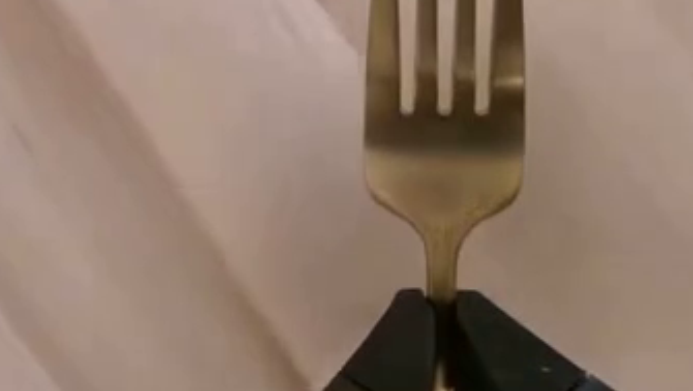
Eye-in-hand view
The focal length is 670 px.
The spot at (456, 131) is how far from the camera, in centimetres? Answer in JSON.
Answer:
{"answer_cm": 10.0}
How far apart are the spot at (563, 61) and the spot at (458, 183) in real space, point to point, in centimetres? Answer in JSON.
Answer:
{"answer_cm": 3.6}
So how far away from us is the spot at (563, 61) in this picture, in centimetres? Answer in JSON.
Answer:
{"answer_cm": 11.7}
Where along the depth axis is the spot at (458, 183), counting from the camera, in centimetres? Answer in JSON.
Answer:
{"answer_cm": 10.0}
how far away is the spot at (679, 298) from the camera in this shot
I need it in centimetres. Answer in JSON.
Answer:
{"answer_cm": 11.7}
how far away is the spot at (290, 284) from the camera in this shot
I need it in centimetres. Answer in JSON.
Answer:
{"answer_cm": 13.0}
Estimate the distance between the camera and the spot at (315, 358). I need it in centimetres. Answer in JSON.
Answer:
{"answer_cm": 13.1}
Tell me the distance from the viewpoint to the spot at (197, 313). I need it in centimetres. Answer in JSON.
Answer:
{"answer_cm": 13.5}
